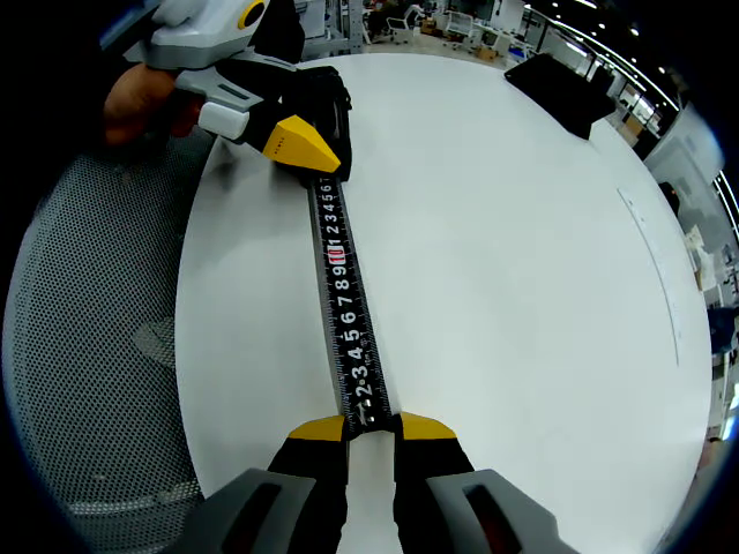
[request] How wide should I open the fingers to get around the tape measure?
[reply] 23 mm.
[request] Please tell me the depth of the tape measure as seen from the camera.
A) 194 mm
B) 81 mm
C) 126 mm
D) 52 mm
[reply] C) 126 mm
